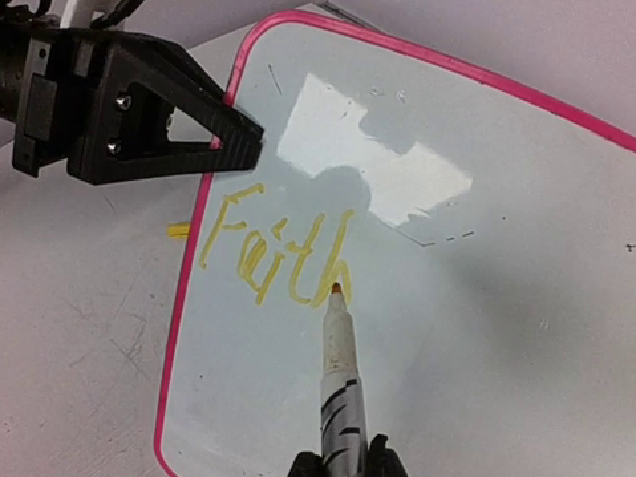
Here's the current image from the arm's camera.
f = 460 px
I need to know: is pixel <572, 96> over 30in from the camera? No.
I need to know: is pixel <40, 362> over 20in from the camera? No.
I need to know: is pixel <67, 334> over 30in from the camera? No.
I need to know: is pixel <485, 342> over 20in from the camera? No.
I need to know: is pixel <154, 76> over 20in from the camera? No.
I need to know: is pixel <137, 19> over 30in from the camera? No.
